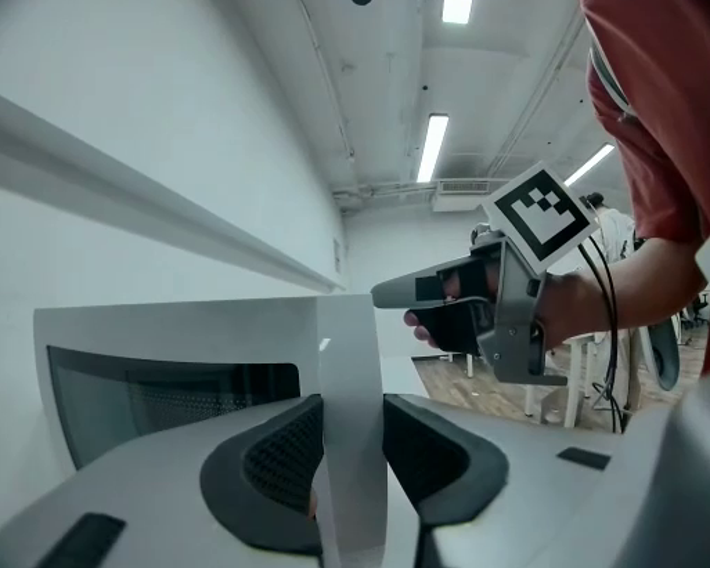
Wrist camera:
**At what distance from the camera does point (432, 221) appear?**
Around 399.9 cm.

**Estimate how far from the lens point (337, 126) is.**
211.7 cm, roughly.

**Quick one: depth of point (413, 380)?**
Its depth is about 65.2 cm.

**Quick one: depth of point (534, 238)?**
Roughly 10.7 cm from the viewpoint.

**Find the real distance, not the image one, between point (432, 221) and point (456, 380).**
Around 298.4 cm, point to point.

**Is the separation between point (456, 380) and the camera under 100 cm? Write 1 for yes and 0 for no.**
0

